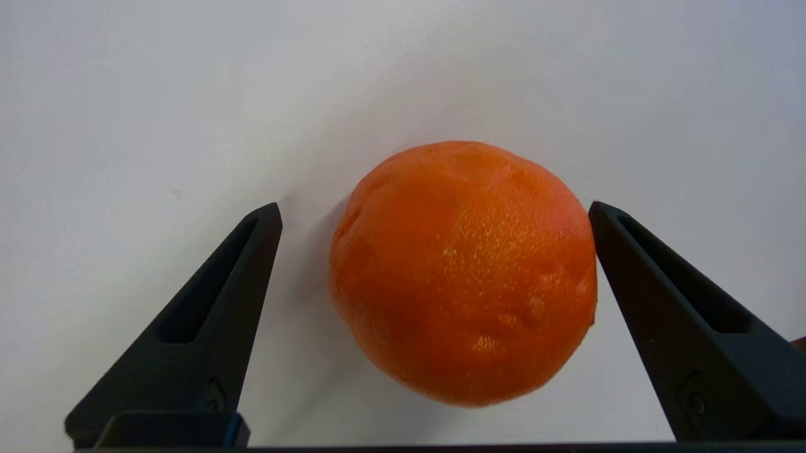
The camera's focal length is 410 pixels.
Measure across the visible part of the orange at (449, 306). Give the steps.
True size ≈ 6.1 cm
Edge pixels: (414, 389), (516, 156)
Size in the image = √((516 - 414)² + (389 - 156)²) = 254 px
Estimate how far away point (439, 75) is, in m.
0.152
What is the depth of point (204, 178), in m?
0.134
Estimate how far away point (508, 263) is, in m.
0.086
